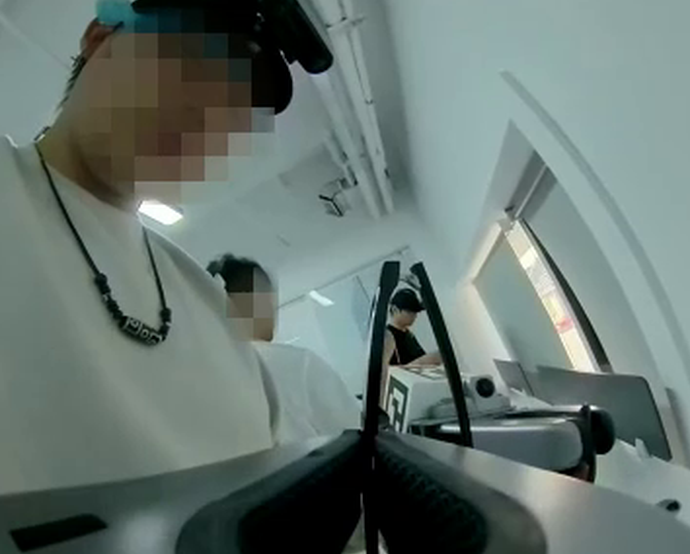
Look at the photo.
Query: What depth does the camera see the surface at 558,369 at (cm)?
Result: 91.6cm.
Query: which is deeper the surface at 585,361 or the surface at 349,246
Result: The surface at 349,246.
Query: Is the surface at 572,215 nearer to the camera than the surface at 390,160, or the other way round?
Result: The surface at 572,215.
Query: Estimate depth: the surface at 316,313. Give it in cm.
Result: 281.9cm.
